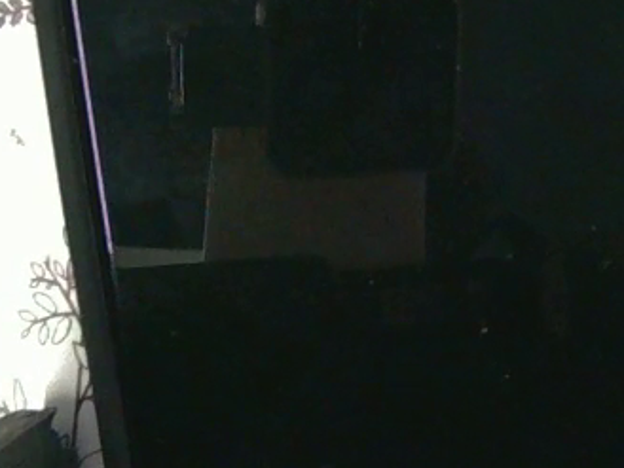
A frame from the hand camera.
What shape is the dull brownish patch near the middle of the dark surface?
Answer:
Roughly rectangular
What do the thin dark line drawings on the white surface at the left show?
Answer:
Branches with leaves
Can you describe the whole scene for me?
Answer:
A dark, glossy panel with a black edge fills most of the view, showing faint reflections, including a brownish patch, and a few small bright specks. A thin purple line runs along the inside of its left edge. Beyond that edge is a bright white surface with a leafy branch pattern, and part of a dark grey object shows in the bottom left corner.
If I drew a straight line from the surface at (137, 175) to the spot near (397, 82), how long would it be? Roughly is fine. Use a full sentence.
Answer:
The surface at (137, 175) and the spot near (397, 82) are 3 centimetres apart.
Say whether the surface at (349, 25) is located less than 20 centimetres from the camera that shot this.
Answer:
Yes.
